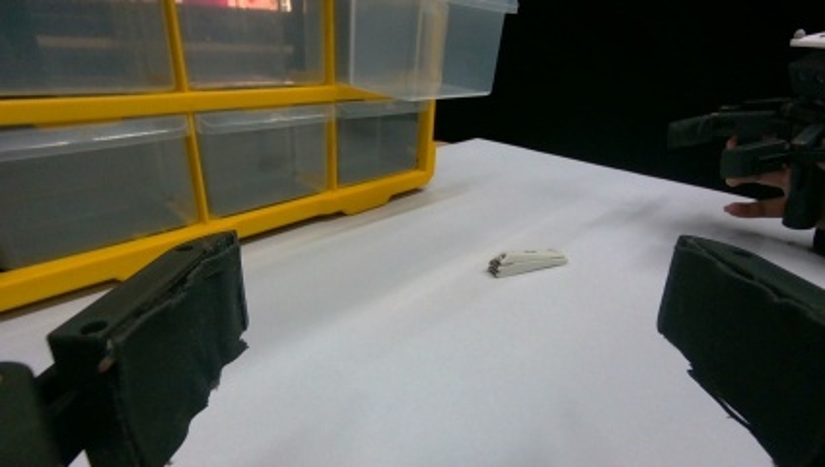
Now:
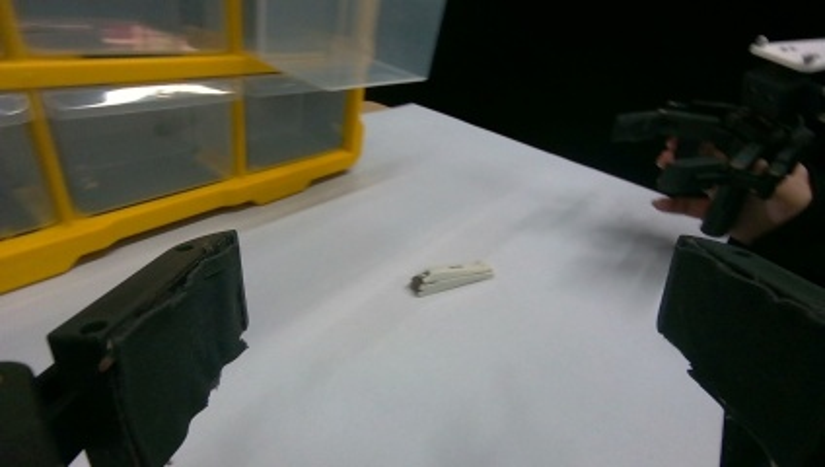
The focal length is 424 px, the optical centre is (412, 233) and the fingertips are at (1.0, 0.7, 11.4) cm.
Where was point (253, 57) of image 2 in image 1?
[344, 84]
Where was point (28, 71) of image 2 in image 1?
[189, 99]
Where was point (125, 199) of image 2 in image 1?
[246, 205]
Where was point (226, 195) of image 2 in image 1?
[322, 204]
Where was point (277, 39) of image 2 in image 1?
[364, 67]
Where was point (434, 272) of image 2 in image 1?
[511, 255]
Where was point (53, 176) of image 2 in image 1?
[198, 181]
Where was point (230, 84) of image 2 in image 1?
[326, 109]
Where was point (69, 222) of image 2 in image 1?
[205, 221]
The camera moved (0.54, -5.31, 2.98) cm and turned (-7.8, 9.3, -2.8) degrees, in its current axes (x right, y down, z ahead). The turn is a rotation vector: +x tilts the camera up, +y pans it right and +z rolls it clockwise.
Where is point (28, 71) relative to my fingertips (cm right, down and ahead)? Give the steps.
In image 1: (189, 99)
Lens distortion: small
Without the rotation = (189, 99) rotated by (7.8, -9.3, 2.8) degrees = (84, -2)
Shift in y = -2 - 71 = -73 px
Pixels from centre = -2 - 233 = -235 px
Depth = (focal length * move down - pixels from centre * move ahead) / shift = (424 * (-5.31) - (-235) * 2.98) / (-73) = (-2251.44 - (-700.3)) / (-73) = -1551.14 / (-73) = 21.2 cm
Right of the camera ≈ -19.4 cm
Down from the camera ≈ -8.2 cm
From the fingertips = (right, down, depth) - fingertips = (-19.4, -8.2, 21.2) - (1.0, 0.7, 11.4) = (-20.4, -8.9, 9.8) cm
Is that point where the fingertips would close? no
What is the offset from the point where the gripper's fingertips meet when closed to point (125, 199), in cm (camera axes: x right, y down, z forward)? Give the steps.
In image 1: (246, 205)
Lens distortion: small
Without the rotation = (246, 205) rotated by (7.8, -9.3, 2.8) degrees = (159, 130)
Shift in y = 130 - 199 = -69 px
Pixels from centre = 130 - 233 = -103 px
Depth = (focal length * move down - pixels from centre * move ahead) / shift = (424 * (-5.31) - (-103) * 2.98) / (-69) = (-2251.44 - (-306.94)) / (-69) = -1944.5 / (-69) = 28.2 cm
Right of the camera ≈ -19.4 cm
Down from the camera ≈ -2.3 cm
From the fingertips = (right, down, depth) - fingertips = (-19.4, -2.3, 28.2) - (1.0, 0.7, 11.4) = (-20.4, -3.0, 16.8) cm
Is that point where the fingertips would close? no
